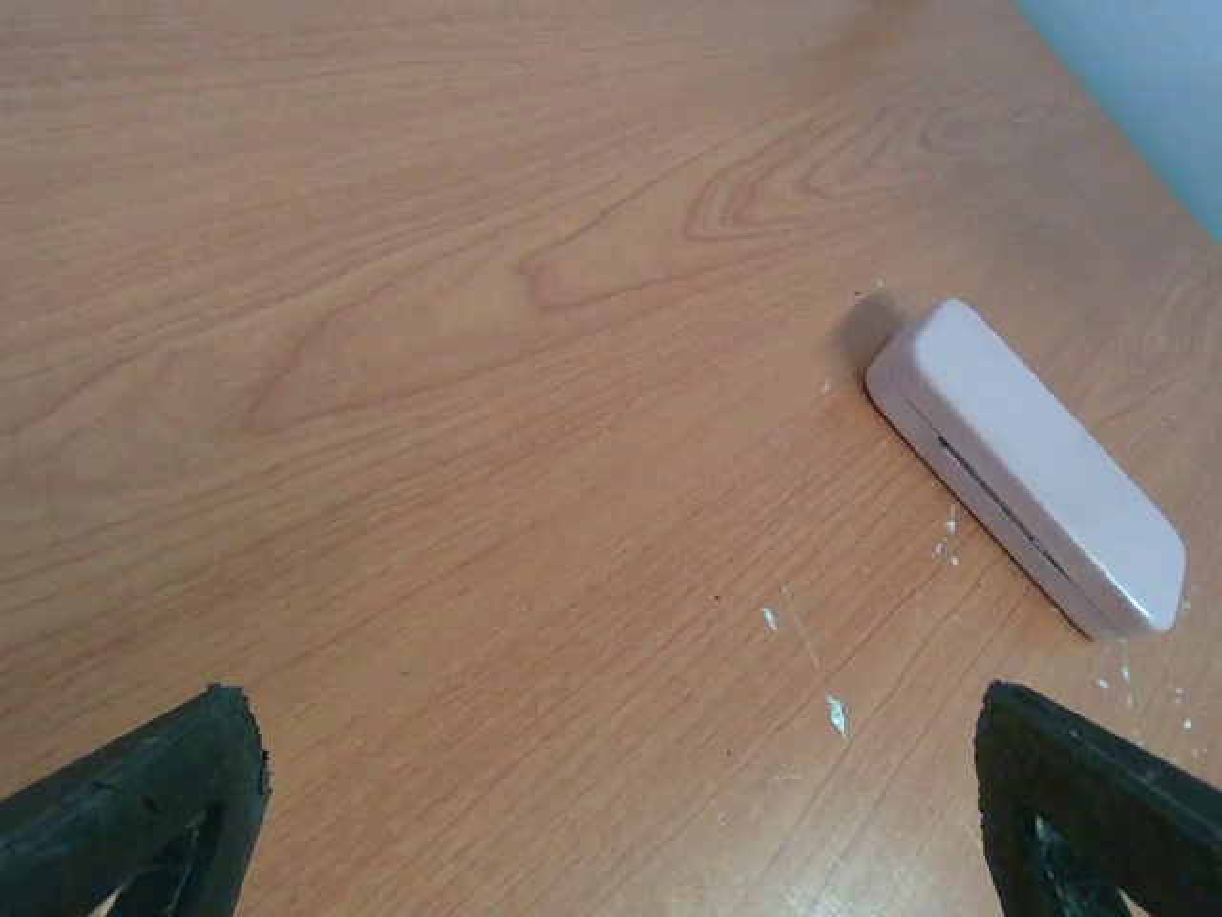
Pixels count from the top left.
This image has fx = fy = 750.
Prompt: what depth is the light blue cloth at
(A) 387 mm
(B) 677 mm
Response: B

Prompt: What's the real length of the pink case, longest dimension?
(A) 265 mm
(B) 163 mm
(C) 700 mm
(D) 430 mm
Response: B

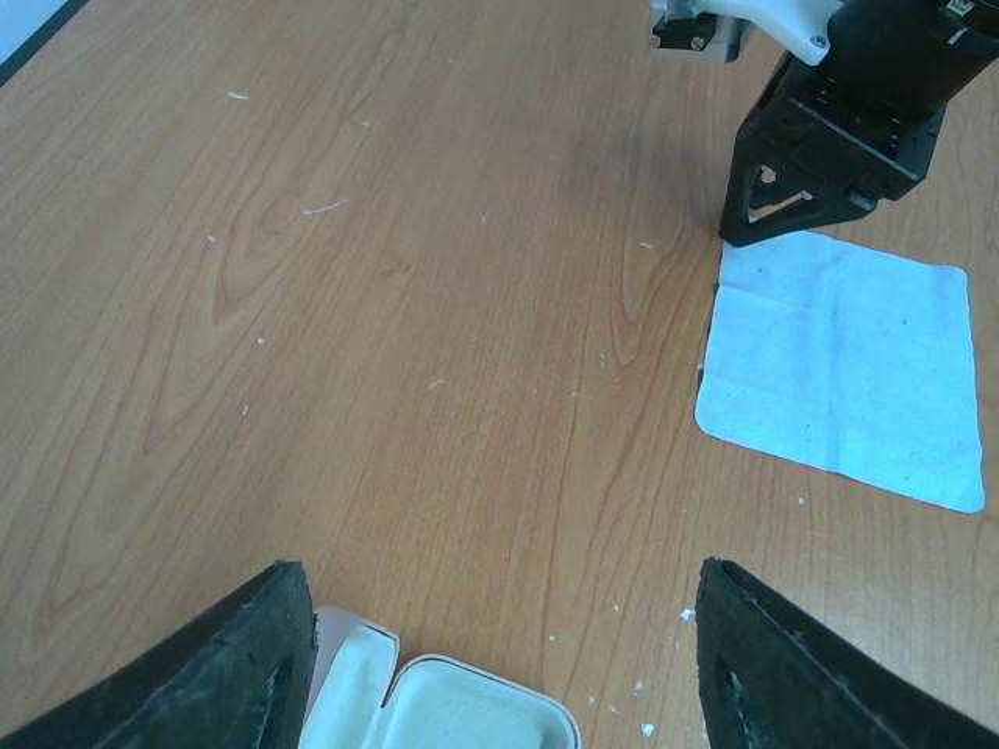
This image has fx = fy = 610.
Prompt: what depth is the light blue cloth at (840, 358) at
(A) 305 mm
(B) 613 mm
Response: A

